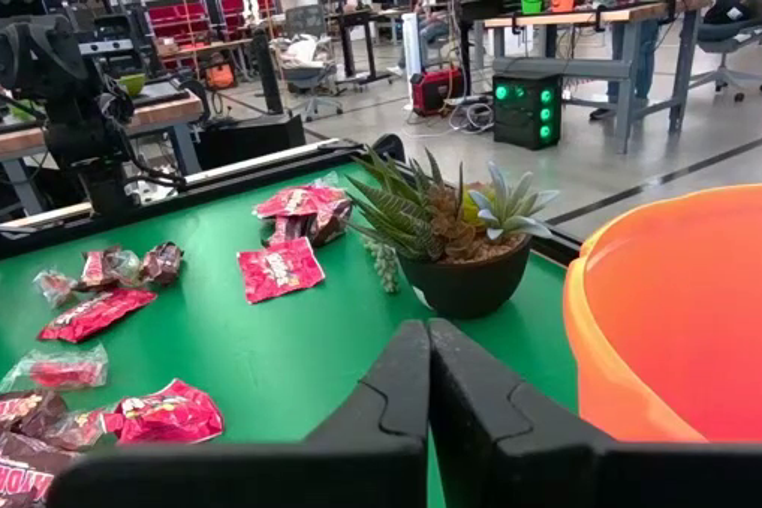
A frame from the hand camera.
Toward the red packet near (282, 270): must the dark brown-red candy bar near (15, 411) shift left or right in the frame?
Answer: Right
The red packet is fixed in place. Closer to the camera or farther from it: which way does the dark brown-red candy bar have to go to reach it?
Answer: Farther
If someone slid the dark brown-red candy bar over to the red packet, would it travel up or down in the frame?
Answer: Up
